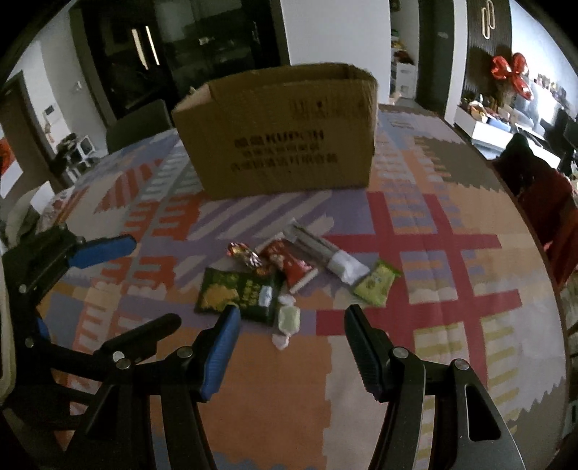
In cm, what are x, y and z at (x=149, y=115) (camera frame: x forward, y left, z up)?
(63.0, 56.5, 52.8)

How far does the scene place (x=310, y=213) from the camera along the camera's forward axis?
27.5 centimetres

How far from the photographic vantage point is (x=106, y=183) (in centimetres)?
47.2

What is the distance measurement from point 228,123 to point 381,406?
31.5 cm

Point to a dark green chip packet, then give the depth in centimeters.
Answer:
(237, 292), 21.1 centimeters

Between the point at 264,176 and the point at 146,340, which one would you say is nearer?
the point at 146,340

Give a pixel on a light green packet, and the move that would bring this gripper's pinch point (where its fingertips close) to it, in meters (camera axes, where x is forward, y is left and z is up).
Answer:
(376, 284), offset (0.071, -0.079, 0.003)

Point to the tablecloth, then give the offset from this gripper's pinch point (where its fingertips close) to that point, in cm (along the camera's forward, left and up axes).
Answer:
(433, 289), offset (6.6, -14.6, -0.6)

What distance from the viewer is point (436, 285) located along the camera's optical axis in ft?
0.648

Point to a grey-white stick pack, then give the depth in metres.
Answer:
[323, 251], 0.223 metres

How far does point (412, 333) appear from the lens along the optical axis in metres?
0.175

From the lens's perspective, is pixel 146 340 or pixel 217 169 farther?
pixel 217 169

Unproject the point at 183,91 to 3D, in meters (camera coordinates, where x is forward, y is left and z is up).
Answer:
(1.155, 0.779, 1.124)

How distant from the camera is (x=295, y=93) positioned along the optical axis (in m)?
0.184

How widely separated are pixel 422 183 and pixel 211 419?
0.398 metres

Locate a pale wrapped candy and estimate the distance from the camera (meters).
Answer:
(287, 320), 0.192 meters

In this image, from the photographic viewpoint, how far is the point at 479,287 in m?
0.184

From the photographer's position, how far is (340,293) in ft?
0.688

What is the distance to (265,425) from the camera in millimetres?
145

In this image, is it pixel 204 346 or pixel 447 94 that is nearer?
pixel 204 346

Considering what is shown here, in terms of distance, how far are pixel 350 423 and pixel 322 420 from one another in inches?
0.92

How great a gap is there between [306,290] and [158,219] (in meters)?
0.268

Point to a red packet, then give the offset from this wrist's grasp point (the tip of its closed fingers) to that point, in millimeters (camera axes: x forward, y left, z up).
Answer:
(289, 263), offset (85, 4, 23)
